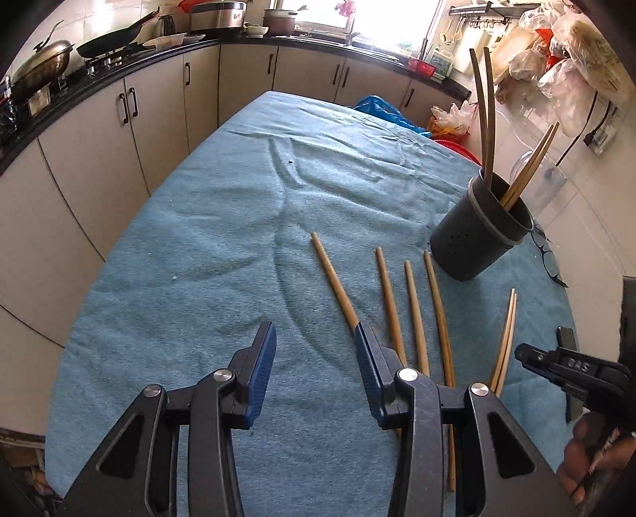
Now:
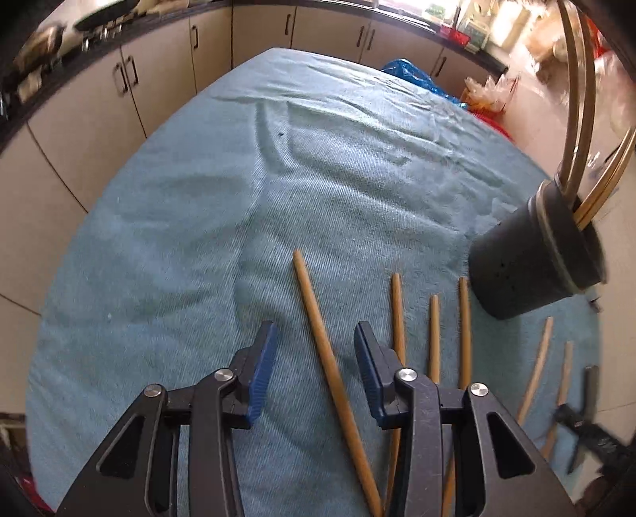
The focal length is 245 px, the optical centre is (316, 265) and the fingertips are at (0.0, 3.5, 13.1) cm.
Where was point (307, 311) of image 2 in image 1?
[325, 267]
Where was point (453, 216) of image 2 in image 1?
[417, 214]
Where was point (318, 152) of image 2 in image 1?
[318, 175]
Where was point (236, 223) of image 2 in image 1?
[270, 217]
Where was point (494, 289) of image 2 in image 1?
[450, 256]
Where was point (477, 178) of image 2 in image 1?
[435, 188]
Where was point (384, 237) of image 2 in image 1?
[368, 227]
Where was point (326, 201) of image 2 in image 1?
[327, 205]
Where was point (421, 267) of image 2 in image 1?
[396, 245]
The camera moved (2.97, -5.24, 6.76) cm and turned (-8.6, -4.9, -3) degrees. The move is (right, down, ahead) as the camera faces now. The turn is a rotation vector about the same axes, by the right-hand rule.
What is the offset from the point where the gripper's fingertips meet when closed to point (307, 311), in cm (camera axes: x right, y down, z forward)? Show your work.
Same point in image 1: (325, 267)
Lens distortion: small
Without the rotation = (325, 267) rotated by (8.6, 4.9, 3) degrees = (347, 231)
Disparity in y = 231 - 311 = -80 px
Pixels from centre = 231 - 265 = -34 px
Depth = (focal length × move down - pixels from centre × move ahead) / disparity = (245 × (-5.24) - (-34) × 6.76) / (-80) = (-1283.8 - (-229.84)) / (-80) = -1053.96 / (-80) = 13.2 cm
Right of the camera = (x - centre x) × depth / focal length = (307 - 316) × 13.2 / 245 = -0.5 cm
Down from the camera = (y - centre y) × depth / focal length = (311 - 265) × 13.2 / 245 = 2.5 cm
From the fingertips = (right, down, depth) - fingertips = (-0.5, 2.5, 13.2) - (0.0, 3.5, 13.1) = (-0.5, -1.0, 0.1) cm
Would closing now pinch that exact spot? yes
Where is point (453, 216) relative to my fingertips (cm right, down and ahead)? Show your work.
Same point in image 1: (417, 214)
Lens distortion: significant, but it mostly cancels in the depth
Without the rotation = (417, 214) rotated by (8.6, 4.9, 3) degrees = (451, 178)
Disparity in y = 178 - 216 = -38 px
Pixels from centre = 178 - 265 = -87 px
Depth = (focal length × move down - pixels from centre × move ahead) / disparity = (245 × (-5.24) - (-87) × 6.76) / (-38) = (-1283.8 - (-588.12)) / (-38) = -695.68 / (-38) = 18.3 cm
Right of the camera ≈ 11.8 cm
Down from the camera ≈ -4.1 cm
From the fingertips = (right, down, depth) - fingertips = (11.8, -4.1, 18.3) - (0.0, 3.5, 13.1) = (11.8, -7.6, 5.2) cm
Would closing now pinch that exact spot? no
